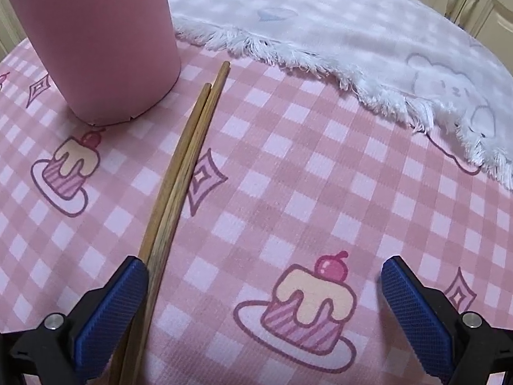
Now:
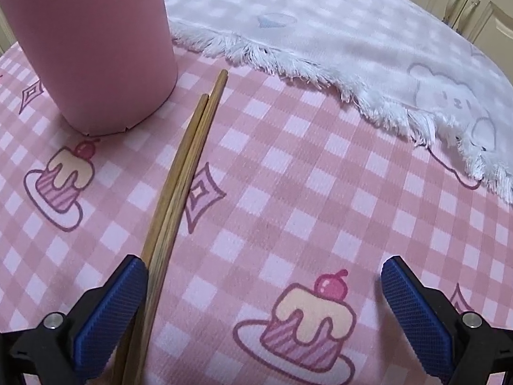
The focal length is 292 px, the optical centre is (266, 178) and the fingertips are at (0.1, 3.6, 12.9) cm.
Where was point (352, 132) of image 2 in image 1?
[350, 118]
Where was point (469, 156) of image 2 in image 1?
[468, 141]
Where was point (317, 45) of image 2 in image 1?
[316, 36]
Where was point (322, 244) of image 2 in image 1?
[322, 226]
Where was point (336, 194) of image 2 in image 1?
[335, 178]
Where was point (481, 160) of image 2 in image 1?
[480, 146]
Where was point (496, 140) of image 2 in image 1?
[495, 127]
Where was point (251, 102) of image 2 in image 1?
[251, 92]
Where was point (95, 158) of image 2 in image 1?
[101, 147]
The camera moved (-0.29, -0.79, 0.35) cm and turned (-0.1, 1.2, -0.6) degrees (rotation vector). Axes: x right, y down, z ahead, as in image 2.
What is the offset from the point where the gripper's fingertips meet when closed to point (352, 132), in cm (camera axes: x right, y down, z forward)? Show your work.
Same point in image 1: (350, 118)
Lens distortion: small
With the camera's turn undone = (350, 118) rotated by (0.1, -1.2, 0.6) degrees = (344, 119)
Shift in y = 119 - 132 = -13 px
Pixels from centre = 119 - 178 = -59 px
Depth = (focal length · move down - pixels from centre · move ahead) / shift = (292 · (-0.79) - (-59) · 0.35) / (-13) = (-230.68 - (-20.65)) / (-13) = -210.03 / (-13) = 16.2 cm
Right of the camera ≈ 5.0 cm
Down from the camera ≈ -2.7 cm
Offset = (right, down, depth) - fingertips = (5.0, -2.7, 16.2) - (0.1, 3.6, 12.9) = (4.9, -6.3, 3.3) cm
If I closed now, would that point be between the fingertips? no
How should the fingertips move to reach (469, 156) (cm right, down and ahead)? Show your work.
Same point in image 1: (468, 141)
Lens distortion: too large to triangulate
Depth by eye ≈ 14.6 cm
Right of the camera ≈ 12.4 cm
Down from the camera ≈ -1.4 cm
Offset = (right, down, depth) - fingertips = (12.4, -1.4, 14.6) - (0.1, 3.6, 12.9) = (12.3, -5.0, 1.7) cm
If I closed now, would that point be between the fingertips? no
